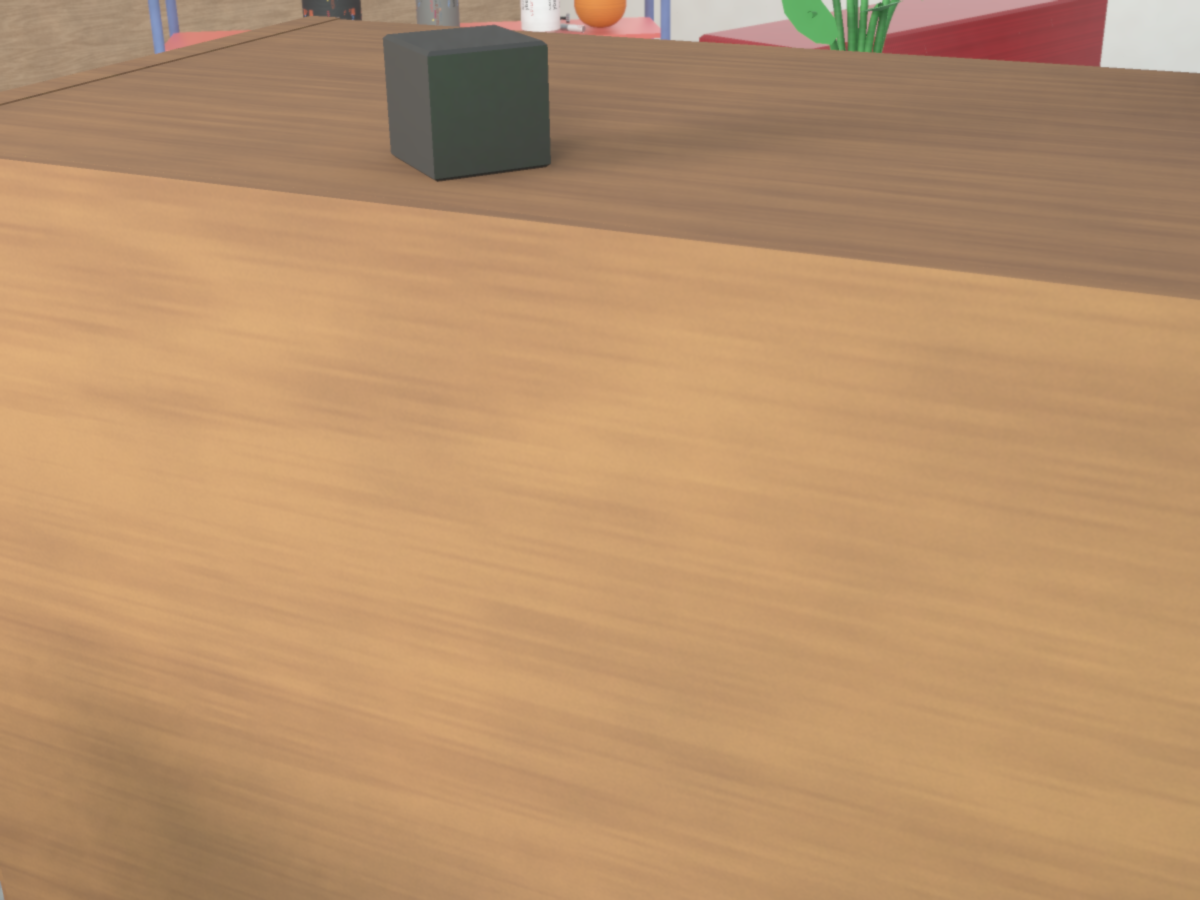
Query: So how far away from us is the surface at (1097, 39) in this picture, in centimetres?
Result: Approx. 205.0 centimetres.
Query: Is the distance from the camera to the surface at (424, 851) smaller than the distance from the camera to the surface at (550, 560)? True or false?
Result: False.
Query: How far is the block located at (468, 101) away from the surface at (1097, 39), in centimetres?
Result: Approx. 193.5 centimetres.
